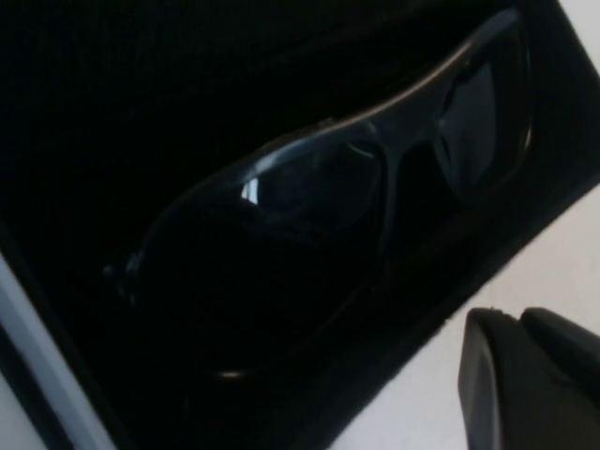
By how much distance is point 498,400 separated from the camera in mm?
79

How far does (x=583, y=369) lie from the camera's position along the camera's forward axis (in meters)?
0.086

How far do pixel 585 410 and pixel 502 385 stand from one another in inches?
0.43

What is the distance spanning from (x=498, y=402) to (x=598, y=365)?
21 mm

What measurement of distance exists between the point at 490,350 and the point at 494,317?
0.015 metres

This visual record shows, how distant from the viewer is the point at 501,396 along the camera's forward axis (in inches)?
3.11

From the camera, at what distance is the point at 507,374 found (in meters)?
0.084

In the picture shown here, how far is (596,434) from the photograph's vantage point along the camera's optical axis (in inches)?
2.68

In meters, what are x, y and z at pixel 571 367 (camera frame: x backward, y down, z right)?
(-0.087, 0.021, 0.042)

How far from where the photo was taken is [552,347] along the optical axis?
0.094 metres

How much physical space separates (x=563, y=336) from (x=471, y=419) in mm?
24

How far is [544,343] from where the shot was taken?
0.313 ft

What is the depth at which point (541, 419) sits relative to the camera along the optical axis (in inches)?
2.83

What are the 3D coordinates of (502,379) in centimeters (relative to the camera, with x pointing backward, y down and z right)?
(-8.3, 2.1, 3.0)

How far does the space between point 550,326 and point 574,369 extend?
16 millimetres

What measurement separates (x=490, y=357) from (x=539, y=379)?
0.033 feet

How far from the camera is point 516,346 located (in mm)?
94

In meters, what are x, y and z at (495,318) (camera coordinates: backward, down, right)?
(-0.106, 0.016, 0.037)
